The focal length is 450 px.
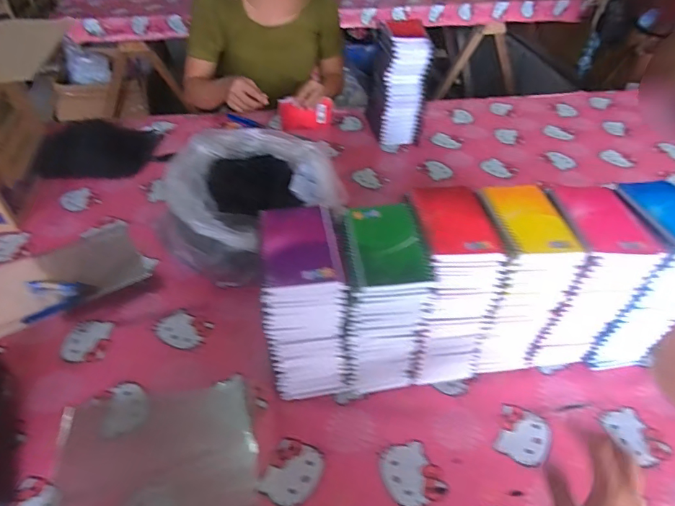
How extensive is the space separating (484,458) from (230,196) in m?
0.550

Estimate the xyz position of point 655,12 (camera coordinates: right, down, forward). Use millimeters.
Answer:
(1311, -991, 1901)

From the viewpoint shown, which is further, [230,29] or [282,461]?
[230,29]

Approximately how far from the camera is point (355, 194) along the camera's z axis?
1019 millimetres

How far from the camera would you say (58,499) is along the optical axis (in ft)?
1.803

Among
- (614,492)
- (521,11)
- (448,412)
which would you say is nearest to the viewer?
(614,492)

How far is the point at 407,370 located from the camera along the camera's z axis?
64.2 centimetres

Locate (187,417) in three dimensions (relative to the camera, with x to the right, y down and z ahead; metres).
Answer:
(-0.208, 0.229, 0.627)

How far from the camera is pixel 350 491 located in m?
0.573

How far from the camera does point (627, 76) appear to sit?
2091mm

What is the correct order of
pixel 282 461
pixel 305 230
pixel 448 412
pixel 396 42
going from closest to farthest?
1. pixel 305 230
2. pixel 282 461
3. pixel 448 412
4. pixel 396 42

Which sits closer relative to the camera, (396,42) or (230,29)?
(396,42)

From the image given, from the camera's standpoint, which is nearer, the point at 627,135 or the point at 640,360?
the point at 640,360

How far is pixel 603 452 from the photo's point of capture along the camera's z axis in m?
0.436

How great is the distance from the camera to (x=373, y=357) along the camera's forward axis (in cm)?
60.0

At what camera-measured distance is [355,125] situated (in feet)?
4.118

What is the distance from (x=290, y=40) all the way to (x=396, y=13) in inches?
43.12

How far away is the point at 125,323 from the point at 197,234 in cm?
19.2

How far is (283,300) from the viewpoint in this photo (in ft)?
1.600

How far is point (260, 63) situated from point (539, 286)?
1047 mm

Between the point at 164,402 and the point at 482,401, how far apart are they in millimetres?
459

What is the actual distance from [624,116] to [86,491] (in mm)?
1582

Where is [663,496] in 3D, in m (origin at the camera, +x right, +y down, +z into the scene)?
(0.411, 0.308, 0.585)
